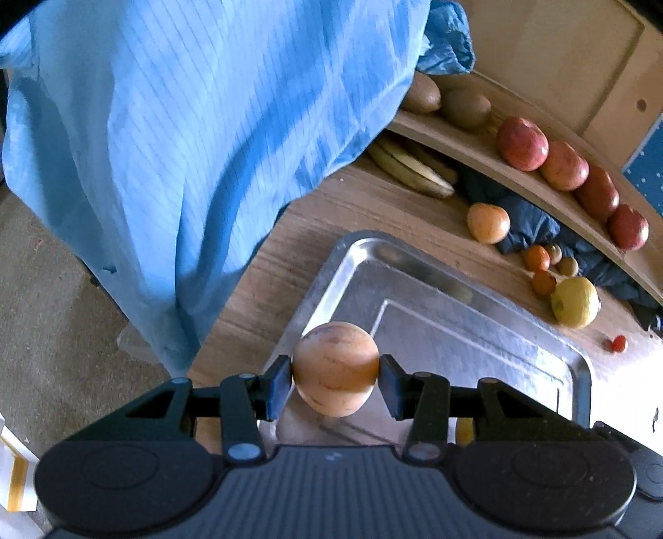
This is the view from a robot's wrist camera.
In this picture, how far from the camera is the point at (523, 387)?
=> Approx. 230 millimeters.
In this picture, how far from the camera is the point at (421, 309)?
=> Approx. 247 millimeters.
Along the viewing direction, how far away is the point at (429, 258)?
=> Approx. 257 millimeters.
how far is it the point at (516, 384) to the point at (322, 175)
=> Approx. 255 millimeters.
Tell me how far into the scene the point at (322, 175) sits, measured from the camera.
=> Approx. 253 millimeters.
From this vantage point, how far off is the point at (516, 384)?
=> Approx. 231 millimeters.
How far would I have to move to get from the point at (421, 309) to the point at (382, 203) in a straight line?
=> Approx. 119 millimeters.
